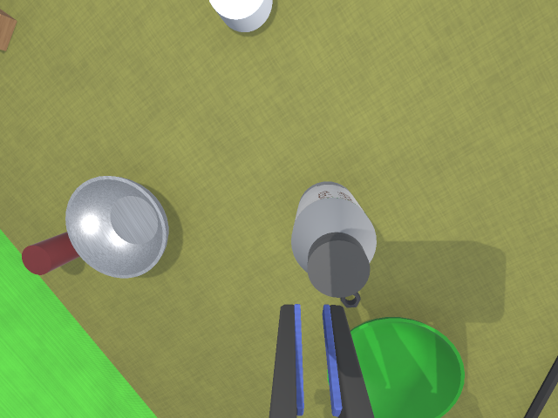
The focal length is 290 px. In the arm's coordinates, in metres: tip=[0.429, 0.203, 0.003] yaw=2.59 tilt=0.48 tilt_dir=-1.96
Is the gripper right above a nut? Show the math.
Nut: at (351, 302)
Going straight down, the gripper lands at: (311, 277)
Gap right in the picture ≈ 0.039 m
Gap up in the picture ≈ -0.084 m
Picture right, in the arm's axes = (cos(yaw), sin(yaw)) = (cos(2.59), sin(2.59)) = (-0.852, 0.524)
Picture up, in the arm's axes = (-sin(yaw), cos(yaw)) = (-0.524, -0.852)
Move = gap right × picture right + gap up × picture up = 0.039 × (-0.852, 0.524) + (-0.084) × (-0.524, -0.852) = (0.011, 0.092) m
Target = tip + move = (0.429, 0.203) + (0.011, 0.092) = (0.440, 0.295) m
Distance to move = √(0.011² + 0.092²) = 0.093 m
Lined up (within 0.02 m)? 0.093 ≥ 0.02, so no
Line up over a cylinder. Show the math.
Cylinder: at (49, 254)
Going straight down, the gripper lands at: (311, 277)
Gap right in the picture ≈ -0.229 m
Gap up in the picture ≈ -0.031 m, ignoring height (the point only appears above the landing spot because of the viewpoint)
Picture right, in the arm's axes = (cos(yaw), sin(yaw)) = (cos(2.59), sin(2.59)) = (-0.852, 0.524)
Picture up, in the arm's axes = (-sin(yaw), cos(yaw)) = (-0.524, -0.852)
Move = gap right × picture right + gap up × picture up = -0.229 × (-0.852, 0.524) + (-0.031) × (-0.524, -0.852) = (0.211, -0.094) m
Target = tip + move = (0.429, 0.203) + (0.211, -0.094) = (0.640, 0.109) m
Distance to move = √(0.211² + (-0.094)²) = 0.231 m
Lined up to begin with (within 0.02 m)? 0.231 ≥ 0.02, so no
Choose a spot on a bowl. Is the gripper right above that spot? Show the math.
Bowl: at (407, 367)
Going straight down, the gripper lands at: (311, 277)
Gap right in the picture ≈ 0.096 m
Gap up in the picture ≈ -0.151 m
Picture right, in the arm's axes = (cos(yaw), sin(yaw)) = (cos(2.59), sin(2.59)) = (-0.852, 0.524)
Picture up, in the arm's axes = (-sin(yaw), cos(yaw)) = (-0.524, -0.852)
Move = gap right × picture right + gap up × picture up = 0.096 × (-0.852, 0.524) + (-0.151) × (-0.524, -0.852) = (-0.003, 0.179) m
Target = tip + move = (0.429, 0.203) + (-0.003, 0.179) = (0.426, 0.382) m
Distance to move = √((-0.003)² + 0.179²) = 0.179 m
Lined up (within 0.02 m)? 0.179 ≥ 0.02, so no
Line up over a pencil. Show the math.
Pencil: at (544, 392)
Going straight down, the gripper lands at: (311, 277)
Gap right in the picture ≈ 0.218 m
Gap up in the picture ≈ -0.164 m
Picture right, in the arm's axes = (cos(yaw), sin(yaw)) = (cos(2.59), sin(2.59)) = (-0.852, 0.524)
Picture up, in the arm's axes = (-sin(yaw), cos(yaw)) = (-0.524, -0.852)
Move = gap right × picture right + gap up × picture up = 0.218 × (-0.852, 0.524) + (-0.164) × (-0.524, -0.852) = (-0.100, 0.254) m
Target = tip + move = (0.429, 0.203) + (-0.100, 0.254) = (0.329, 0.457) m
Distance to move = √((-0.100)² + 0.254²) = 0.273 m
Lined up to begin with (within 0.02 m)? 0.273 ≥ 0.02, so no
